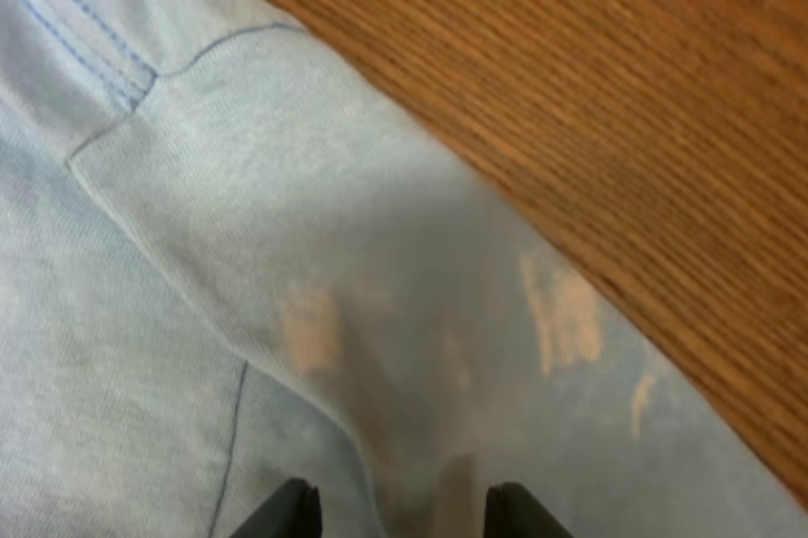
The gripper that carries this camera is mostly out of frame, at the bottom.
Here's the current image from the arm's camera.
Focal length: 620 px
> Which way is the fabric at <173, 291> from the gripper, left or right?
left
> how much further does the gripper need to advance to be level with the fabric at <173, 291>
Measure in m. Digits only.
0.036
